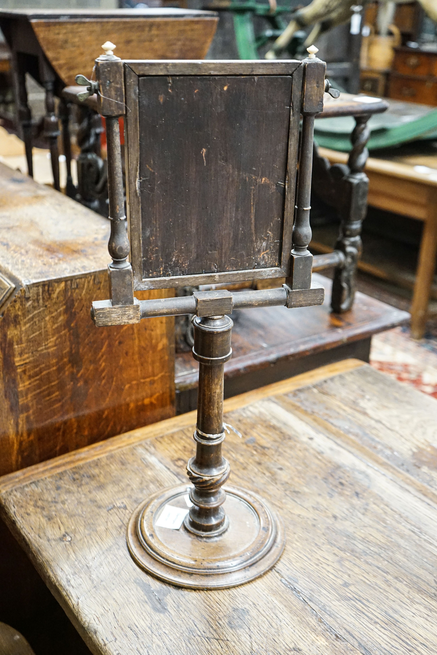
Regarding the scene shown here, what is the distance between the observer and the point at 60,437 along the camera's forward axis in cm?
129

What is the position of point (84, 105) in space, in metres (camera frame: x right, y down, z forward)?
(-0.38, -0.63, 1.80)

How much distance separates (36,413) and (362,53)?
6358mm

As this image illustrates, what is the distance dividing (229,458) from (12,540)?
18.7 inches

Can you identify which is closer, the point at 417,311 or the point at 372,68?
the point at 417,311

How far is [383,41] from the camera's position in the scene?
628cm

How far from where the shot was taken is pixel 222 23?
4.27 m

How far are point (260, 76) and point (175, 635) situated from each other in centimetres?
78

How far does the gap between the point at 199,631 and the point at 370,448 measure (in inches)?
23.4

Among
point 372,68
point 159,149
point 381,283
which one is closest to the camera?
point 159,149

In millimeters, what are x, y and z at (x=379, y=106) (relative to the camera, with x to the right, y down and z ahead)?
(405, -556, 1594)

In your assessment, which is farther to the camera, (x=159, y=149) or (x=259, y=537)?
(x=259, y=537)

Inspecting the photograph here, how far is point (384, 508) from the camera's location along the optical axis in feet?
3.87

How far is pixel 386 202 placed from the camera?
9.71 ft

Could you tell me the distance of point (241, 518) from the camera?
3.67 feet

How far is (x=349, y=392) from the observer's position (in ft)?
5.18

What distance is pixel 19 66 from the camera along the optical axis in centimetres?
231

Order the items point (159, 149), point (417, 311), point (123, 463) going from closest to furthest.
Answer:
point (159, 149) → point (123, 463) → point (417, 311)

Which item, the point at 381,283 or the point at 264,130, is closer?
the point at 264,130

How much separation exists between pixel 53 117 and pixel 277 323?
1.05m

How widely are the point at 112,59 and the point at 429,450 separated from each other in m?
1.03

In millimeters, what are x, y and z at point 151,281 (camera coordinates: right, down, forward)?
(-92, -63, 871)

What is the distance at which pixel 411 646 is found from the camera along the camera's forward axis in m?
0.90
